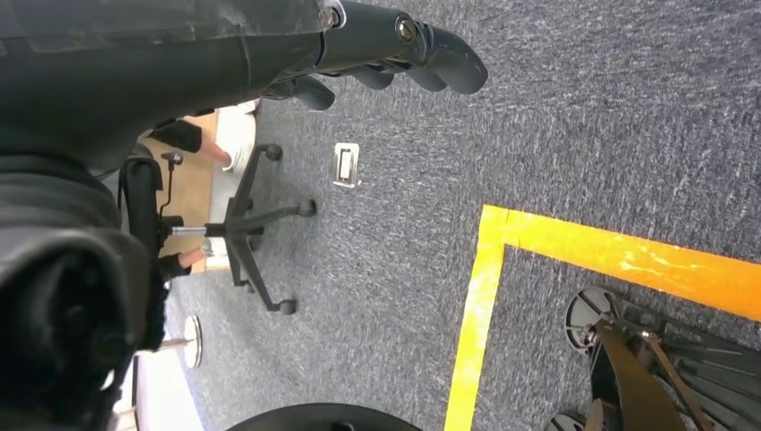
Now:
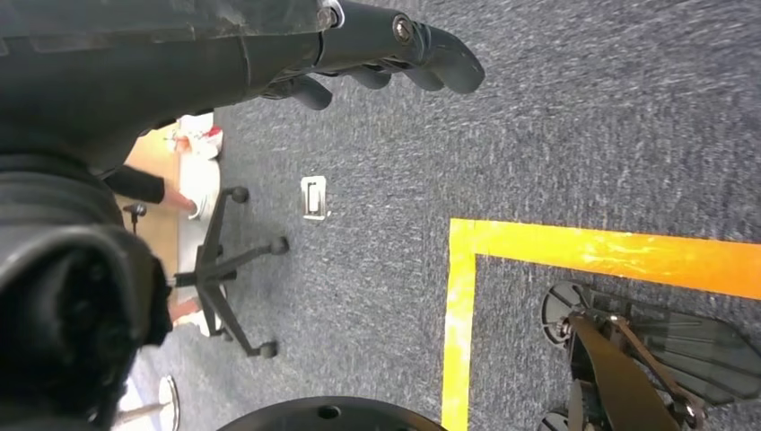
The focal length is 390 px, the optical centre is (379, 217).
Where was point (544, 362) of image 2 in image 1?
[561, 363]
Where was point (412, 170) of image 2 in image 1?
[449, 149]
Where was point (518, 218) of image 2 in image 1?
[555, 214]
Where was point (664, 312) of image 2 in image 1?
[702, 335]
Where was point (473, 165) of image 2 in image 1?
[515, 152]
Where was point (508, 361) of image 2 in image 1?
[524, 356]
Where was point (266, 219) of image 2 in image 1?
[297, 180]
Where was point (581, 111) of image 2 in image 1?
[643, 108]
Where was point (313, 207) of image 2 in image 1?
[344, 174]
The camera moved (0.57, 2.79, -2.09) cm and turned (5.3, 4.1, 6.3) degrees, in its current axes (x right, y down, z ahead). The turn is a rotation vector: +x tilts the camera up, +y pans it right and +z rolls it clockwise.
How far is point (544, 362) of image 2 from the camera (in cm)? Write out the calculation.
In image 1: (561, 363)
Lens distortion: small
Without the rotation = (561, 363) rotated by (-5.3, -4.1, -6.3) degrees = (551, 380)
Disparity in y = 380 - 362 = 18 px
Pixels from centre = 380 - 217 = 163 px
Depth = (focal length * move down - pixels from centre * move ahead) / disparity = (390 * 2.79 - 163 * (-2.09)) / 18 = (1088.1 - (-340.67)) / 18 = 1428.77 / 18 = 79.4 cm
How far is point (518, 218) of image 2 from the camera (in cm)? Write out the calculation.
In image 1: (555, 214)
Lens distortion: small
Without the rotation = (555, 214) rotated by (-5.3, -4.1, -6.3) degrees = (523, 232)
Disparity in y = 232 - 218 = 14 px
Pixels from centre = 232 - 217 = 15 px
Depth = (focal length * move down - pixels from centre * move ahead) / disparity = (390 * 2.79 - 15 * (-2.09)) / 14 = (1088.1 - (-31.35)) / 14 = 1119.45 / 14 = 80.0 cm
